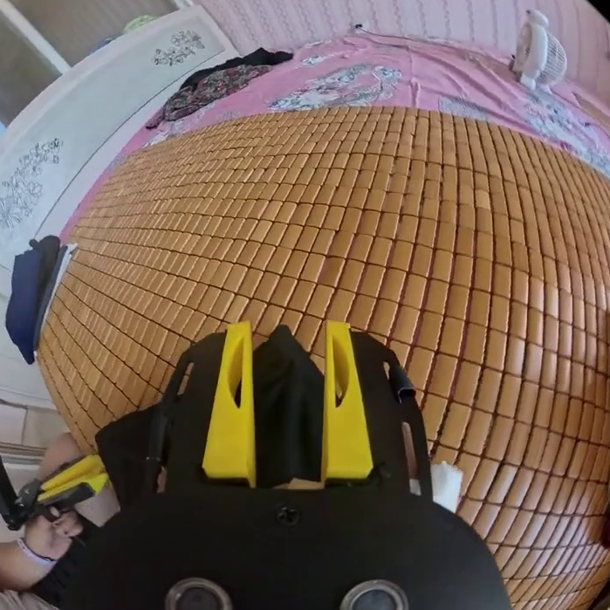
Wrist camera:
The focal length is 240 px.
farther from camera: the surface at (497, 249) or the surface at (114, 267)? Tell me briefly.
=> The surface at (114, 267), I'd say.
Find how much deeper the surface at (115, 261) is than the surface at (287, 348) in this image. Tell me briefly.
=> Approximately 0.173 m.
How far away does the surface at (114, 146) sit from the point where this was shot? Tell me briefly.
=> The camera is 0.789 m from the surface at (114, 146).
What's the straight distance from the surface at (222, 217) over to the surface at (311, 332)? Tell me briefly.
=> Roughly 0.254 m.
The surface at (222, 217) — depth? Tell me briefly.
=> About 0.377 m.
